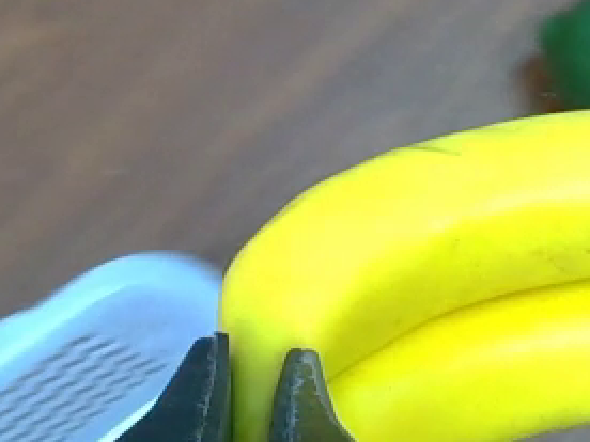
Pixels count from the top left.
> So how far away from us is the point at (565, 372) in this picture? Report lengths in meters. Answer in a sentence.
The point at (565, 372) appears at a camera distance of 0.162m.
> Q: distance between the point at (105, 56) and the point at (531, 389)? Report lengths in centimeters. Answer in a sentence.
A straight line from the point at (105, 56) to the point at (531, 389) would be 29.7cm long.
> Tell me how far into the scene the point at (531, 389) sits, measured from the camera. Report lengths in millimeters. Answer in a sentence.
The distance between the lens and the point at (531, 389) is 162mm.
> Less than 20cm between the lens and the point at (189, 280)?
No
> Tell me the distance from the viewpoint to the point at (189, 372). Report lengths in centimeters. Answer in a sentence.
The estimated depth of the point at (189, 372) from the camera is 12.4cm.
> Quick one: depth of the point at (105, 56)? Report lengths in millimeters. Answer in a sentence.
The point at (105, 56) lies at roughly 401mm from the camera.
